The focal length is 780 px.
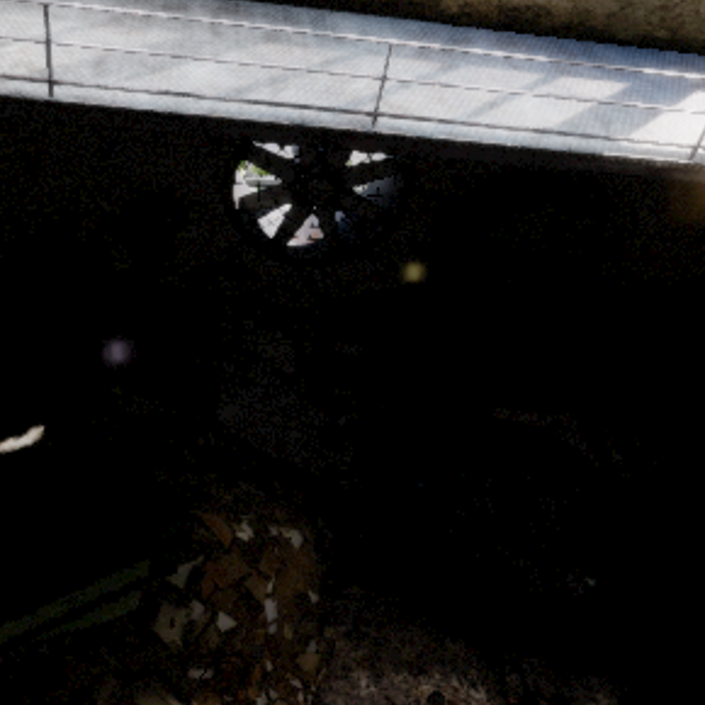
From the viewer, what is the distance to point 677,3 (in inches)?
312

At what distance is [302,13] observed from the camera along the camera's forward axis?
7.28 meters

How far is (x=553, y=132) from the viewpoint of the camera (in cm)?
593

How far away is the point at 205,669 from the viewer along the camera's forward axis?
6.24 m

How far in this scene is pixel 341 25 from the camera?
284 inches

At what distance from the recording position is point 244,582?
681 cm

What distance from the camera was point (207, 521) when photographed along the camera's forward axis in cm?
697

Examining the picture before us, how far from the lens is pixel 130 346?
927cm
